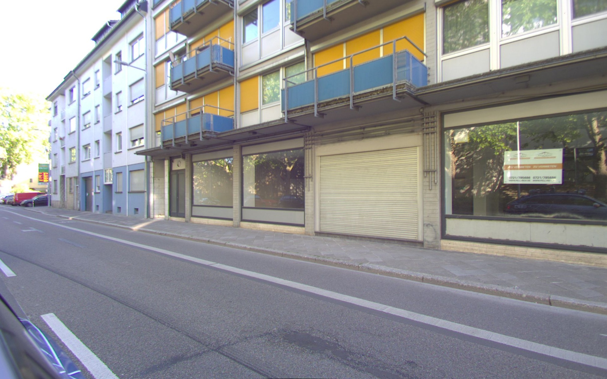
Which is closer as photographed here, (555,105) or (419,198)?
(555,105)

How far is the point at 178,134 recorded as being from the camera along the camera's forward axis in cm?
1368

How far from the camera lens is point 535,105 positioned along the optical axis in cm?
660

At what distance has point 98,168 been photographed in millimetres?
25185

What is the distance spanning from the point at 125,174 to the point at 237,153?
40.4ft

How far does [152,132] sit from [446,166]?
16509mm

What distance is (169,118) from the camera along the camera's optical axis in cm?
1415

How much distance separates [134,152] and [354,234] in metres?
16.8

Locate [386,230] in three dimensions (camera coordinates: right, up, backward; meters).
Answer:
(2.46, -1.14, -8.80)

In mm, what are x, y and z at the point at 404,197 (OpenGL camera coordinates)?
(2851, -243, -8472)

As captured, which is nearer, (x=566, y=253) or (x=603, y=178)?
(x=566, y=253)

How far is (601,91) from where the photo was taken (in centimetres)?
594

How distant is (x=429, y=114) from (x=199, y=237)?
8.26 metres

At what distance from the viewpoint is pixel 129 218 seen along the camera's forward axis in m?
20.7

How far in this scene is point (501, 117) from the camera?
7018 mm

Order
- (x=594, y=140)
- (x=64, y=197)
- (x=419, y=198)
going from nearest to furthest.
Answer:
(x=419, y=198)
(x=594, y=140)
(x=64, y=197)

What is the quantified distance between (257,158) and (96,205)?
1892 centimetres

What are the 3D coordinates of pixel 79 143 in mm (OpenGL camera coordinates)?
(-20109, 4024, -28869)

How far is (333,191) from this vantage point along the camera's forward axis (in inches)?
395

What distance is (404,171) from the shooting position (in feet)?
27.8

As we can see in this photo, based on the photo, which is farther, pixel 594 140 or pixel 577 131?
pixel 594 140

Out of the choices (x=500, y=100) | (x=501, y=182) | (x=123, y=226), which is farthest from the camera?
(x=123, y=226)

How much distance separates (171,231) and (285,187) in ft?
30.0
